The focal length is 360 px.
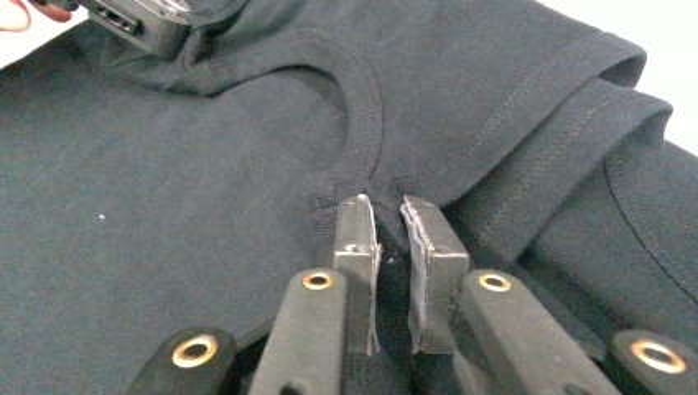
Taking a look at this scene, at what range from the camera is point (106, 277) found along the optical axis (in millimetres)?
150

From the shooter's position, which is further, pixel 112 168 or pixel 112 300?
pixel 112 168

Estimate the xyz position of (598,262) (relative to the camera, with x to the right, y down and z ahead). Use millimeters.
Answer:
(79, 21, 113)

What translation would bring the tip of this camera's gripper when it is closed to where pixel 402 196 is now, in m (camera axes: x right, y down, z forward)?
(0.009, -0.007, 0.003)

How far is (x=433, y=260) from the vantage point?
7.6 cm

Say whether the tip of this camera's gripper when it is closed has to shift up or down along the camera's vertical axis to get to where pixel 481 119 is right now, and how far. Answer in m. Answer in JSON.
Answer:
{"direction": "up", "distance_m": 0.035}

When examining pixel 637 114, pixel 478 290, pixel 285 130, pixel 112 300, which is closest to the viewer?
pixel 478 290

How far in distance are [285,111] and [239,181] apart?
4.3 cm

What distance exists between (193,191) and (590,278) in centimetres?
15.9

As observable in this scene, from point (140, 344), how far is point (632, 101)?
19.3 centimetres

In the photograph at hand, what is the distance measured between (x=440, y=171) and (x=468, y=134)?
0.079ft

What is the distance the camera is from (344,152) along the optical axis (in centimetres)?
14.1

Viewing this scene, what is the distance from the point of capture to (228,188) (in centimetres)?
16.2

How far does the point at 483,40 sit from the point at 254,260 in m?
0.12

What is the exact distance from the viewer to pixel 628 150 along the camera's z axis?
12.2 centimetres

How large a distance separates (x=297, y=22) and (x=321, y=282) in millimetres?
151

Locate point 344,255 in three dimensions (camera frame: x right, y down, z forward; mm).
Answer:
(-1, 12, 76)

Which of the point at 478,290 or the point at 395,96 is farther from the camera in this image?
the point at 395,96

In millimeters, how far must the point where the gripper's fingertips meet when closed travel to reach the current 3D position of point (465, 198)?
28

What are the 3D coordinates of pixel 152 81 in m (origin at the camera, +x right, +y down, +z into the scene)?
(-0.110, -0.065, 0.199)

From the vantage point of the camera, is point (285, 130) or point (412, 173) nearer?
point (412, 173)

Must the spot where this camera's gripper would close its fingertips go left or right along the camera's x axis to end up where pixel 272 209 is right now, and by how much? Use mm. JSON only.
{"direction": "left", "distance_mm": 41}

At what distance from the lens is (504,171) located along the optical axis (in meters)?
0.12

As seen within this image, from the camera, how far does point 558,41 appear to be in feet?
0.43

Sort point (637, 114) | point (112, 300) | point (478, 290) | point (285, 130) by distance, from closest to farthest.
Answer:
1. point (478, 290)
2. point (637, 114)
3. point (112, 300)
4. point (285, 130)

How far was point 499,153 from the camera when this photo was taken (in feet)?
0.40

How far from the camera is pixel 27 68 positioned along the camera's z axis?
226 millimetres
